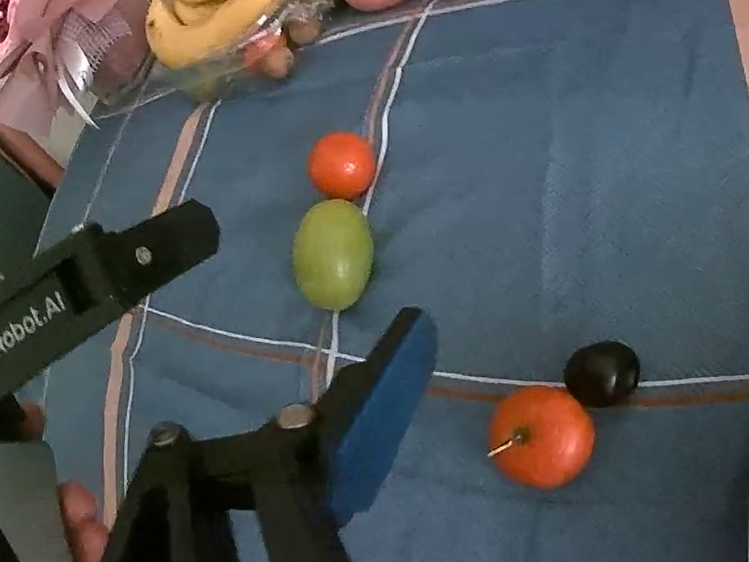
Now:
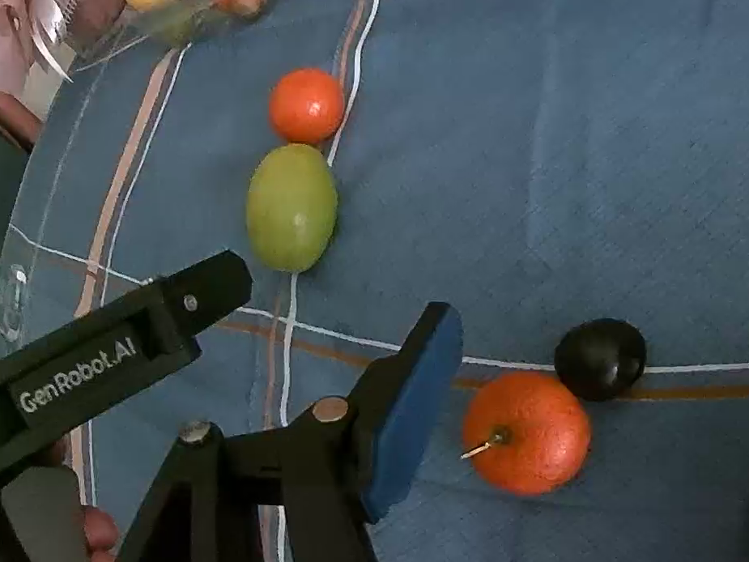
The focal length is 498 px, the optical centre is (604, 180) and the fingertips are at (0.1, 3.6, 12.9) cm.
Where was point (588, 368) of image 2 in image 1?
[591, 378]
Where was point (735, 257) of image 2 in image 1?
[713, 288]
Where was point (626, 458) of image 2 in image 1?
[626, 457]
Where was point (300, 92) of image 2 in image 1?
[337, 154]
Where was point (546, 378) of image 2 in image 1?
[557, 392]
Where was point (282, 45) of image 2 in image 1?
[311, 106]
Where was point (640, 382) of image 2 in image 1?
[636, 393]
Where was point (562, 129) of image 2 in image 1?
[568, 184]
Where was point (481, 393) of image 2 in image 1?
[501, 406]
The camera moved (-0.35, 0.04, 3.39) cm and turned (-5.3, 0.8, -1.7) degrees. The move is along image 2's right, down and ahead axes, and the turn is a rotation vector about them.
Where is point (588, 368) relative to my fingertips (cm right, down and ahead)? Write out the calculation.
In image 1: (591, 378)
Lens distortion: too large to triangulate
Estimated depth ~ 13.1 cm
Right of the camera ~ -0.4 cm
Down from the camera ~ 5.2 cm
Offset = (right, down, depth) - fingertips = (-0.4, 5.2, 13.1) - (0.1, 3.6, 12.9) = (-0.5, 1.6, 0.2) cm
Between the fingers? maybe
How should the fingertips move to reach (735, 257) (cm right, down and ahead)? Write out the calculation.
In image 1: (713, 288)
Lens distortion: small
Corrected for the turn = (713, 288) rotated by (5.3, -0.8, 1.7) degrees = (702, 243)
Disparity in x = 702 - 735 = -33 px
Pixels from centre = 702 - 604 = 98 px
Depth = (focal length * move right - pixels from centre * move ahead) / disparity = (498 * (-0.35) - 98 * 3.39) / (-33) = (-174.3 - 332.22) / (-33) = -506.52 / (-33) = 15.3 cm
Right of the camera ~ 4.2 cm
Down from the camera ~ 2.5 cm
Offset = (right, down, depth) - fingertips = (4.2, 2.5, 15.3) - (0.1, 3.6, 12.9) = (4.1, -1.1, 2.4) cm
Between the fingers? no
